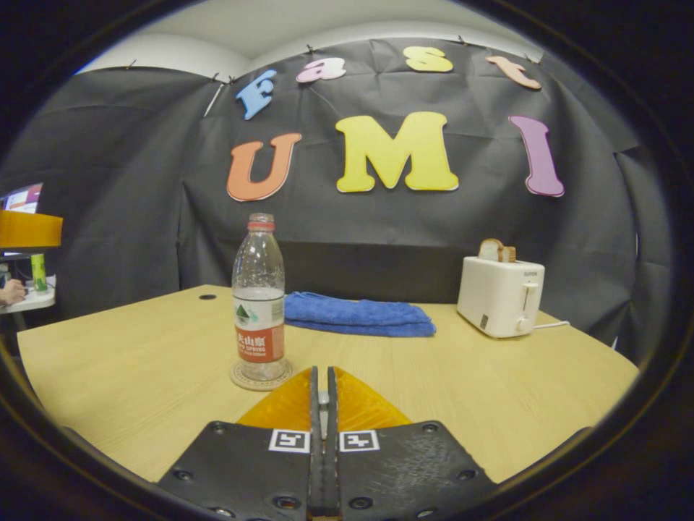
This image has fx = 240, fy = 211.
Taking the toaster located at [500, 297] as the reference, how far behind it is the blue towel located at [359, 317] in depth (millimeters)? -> ~117 millimetres.
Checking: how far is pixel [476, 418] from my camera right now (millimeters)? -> ~180 millimetres.
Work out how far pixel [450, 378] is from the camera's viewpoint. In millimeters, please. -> ~280 millimetres.
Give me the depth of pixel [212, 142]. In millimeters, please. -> ~863 millimetres.
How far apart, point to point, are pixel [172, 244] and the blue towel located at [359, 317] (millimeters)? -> ~909 millimetres.
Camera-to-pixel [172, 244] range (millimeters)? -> ~863 millimetres.
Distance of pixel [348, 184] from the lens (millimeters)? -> ~730 millimetres.
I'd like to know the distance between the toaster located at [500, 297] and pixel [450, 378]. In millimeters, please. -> ~228 millimetres.
